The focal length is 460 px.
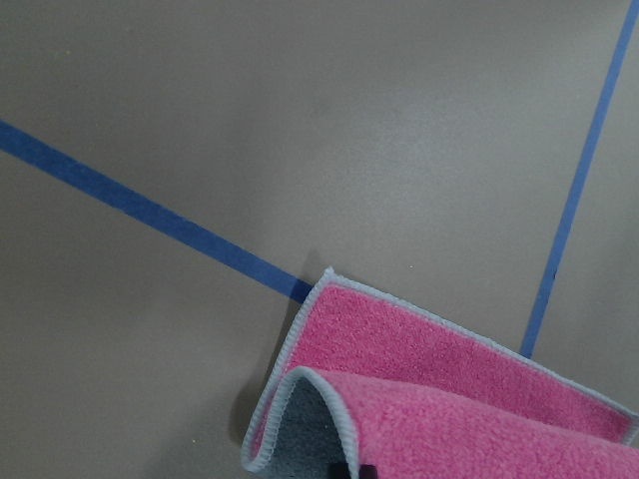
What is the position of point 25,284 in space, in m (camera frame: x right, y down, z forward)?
(-0.115, 0.017, 0.181)

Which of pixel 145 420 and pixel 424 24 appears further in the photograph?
pixel 424 24

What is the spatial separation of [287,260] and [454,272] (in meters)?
0.10

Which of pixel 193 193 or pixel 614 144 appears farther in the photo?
pixel 614 144

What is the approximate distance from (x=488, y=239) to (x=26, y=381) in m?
0.24

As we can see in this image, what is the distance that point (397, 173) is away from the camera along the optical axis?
25.0cm

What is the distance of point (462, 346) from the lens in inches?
10.08

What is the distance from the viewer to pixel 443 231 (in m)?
0.26

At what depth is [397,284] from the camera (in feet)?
0.81

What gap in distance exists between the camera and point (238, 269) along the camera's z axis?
0.21m

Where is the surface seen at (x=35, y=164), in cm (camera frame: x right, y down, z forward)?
(-11.3, -3.1, 18.4)

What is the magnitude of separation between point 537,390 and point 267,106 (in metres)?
0.23

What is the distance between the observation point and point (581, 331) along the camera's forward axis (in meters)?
0.30

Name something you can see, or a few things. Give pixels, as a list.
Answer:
- pink towel [448,399]

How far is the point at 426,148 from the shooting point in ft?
0.84

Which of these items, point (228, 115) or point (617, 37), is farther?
point (617, 37)

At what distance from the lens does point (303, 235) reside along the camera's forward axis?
0.23m

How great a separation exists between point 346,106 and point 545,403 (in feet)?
0.69
